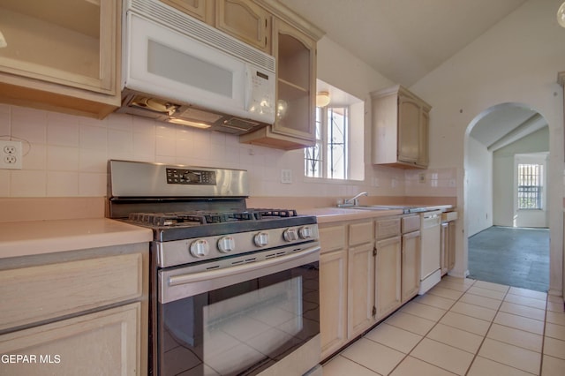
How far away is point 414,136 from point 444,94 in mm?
846

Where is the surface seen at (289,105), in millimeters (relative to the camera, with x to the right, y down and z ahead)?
(48, -595, 2020)

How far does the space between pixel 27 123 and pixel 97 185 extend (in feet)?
1.18

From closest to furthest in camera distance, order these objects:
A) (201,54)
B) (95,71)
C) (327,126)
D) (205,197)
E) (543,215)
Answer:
(95,71)
(201,54)
(205,197)
(327,126)
(543,215)

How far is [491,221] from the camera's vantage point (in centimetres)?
834

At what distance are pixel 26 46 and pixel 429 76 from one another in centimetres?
406

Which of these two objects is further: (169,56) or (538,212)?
(538,212)

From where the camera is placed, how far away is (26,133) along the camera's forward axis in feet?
3.85

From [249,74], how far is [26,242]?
1220 mm

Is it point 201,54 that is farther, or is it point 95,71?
point 201,54

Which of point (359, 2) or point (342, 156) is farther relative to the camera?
point (342, 156)

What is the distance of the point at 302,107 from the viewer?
79.2 inches

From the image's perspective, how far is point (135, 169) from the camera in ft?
4.51

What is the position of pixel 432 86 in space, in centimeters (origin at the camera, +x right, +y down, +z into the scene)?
(198, -135, 371)

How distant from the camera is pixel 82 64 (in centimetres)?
115

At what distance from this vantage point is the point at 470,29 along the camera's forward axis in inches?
126

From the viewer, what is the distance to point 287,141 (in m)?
1.89

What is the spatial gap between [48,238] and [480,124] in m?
6.58

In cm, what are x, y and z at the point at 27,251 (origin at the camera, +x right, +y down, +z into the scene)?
(-64, 16, 70)

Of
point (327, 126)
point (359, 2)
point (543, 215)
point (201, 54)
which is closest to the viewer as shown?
point (201, 54)

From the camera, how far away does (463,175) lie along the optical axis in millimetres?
3447

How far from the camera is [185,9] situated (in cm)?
131

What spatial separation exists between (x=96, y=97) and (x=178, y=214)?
567 mm
